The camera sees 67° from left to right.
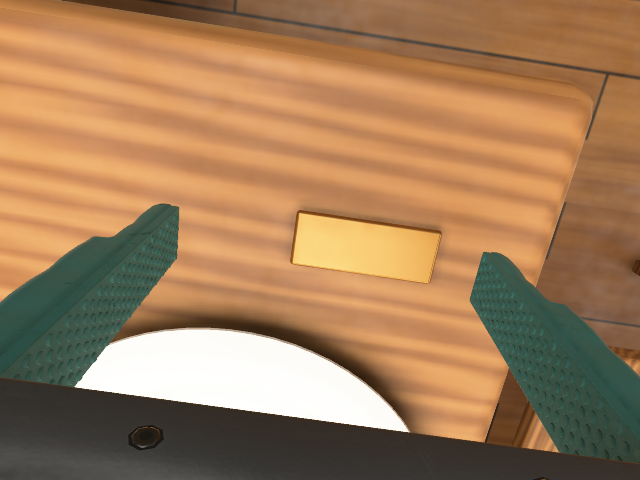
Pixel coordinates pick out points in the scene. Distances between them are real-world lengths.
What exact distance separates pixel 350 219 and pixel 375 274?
0.033m

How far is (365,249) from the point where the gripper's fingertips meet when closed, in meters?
0.045

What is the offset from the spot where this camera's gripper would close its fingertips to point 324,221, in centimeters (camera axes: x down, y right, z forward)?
(-1.6, -0.1, 3.5)

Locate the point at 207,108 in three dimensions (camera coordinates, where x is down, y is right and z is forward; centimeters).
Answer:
(-6.3, -5.3, 23.0)

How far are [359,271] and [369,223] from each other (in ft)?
0.087

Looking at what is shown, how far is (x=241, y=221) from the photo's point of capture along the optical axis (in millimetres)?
249

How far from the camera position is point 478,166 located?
0.776 ft

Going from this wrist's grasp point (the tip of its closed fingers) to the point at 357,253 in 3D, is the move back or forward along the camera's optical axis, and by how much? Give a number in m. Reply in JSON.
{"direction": "forward", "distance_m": 0.041}

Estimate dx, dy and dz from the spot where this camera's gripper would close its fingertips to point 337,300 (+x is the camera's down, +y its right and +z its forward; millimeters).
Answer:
(27, 6, 55)

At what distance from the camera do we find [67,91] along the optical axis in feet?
0.750

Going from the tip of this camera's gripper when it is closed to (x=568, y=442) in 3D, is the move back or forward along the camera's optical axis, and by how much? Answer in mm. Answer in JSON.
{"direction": "back", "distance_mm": 83}

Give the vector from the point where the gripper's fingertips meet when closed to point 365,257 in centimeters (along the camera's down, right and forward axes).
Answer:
(0.3, 2.0, 4.2)

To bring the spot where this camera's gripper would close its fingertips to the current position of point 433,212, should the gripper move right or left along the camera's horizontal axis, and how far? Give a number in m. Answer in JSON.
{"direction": "right", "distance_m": 0.054}

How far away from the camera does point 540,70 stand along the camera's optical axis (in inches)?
36.70

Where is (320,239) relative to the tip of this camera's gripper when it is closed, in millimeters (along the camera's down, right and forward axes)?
(-7, -3, 39)

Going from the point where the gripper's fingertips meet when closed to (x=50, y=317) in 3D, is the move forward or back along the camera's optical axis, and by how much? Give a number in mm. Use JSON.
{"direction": "back", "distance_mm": 96}

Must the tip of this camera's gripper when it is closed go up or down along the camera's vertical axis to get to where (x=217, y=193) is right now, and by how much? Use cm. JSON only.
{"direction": "up", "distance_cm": 3.0}

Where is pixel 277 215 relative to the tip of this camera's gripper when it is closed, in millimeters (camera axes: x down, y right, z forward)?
(-19, -25, 39)

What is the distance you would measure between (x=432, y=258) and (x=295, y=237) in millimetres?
71

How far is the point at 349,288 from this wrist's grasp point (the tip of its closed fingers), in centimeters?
5.7
